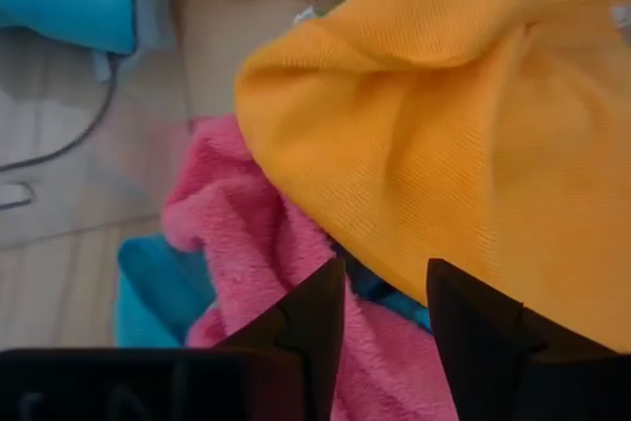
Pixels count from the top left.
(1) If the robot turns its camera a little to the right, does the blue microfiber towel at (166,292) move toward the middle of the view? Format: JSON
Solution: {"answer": "no"}
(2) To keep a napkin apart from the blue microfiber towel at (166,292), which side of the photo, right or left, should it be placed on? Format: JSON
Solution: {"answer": "right"}
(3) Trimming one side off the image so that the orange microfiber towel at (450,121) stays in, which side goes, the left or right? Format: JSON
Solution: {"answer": "left"}
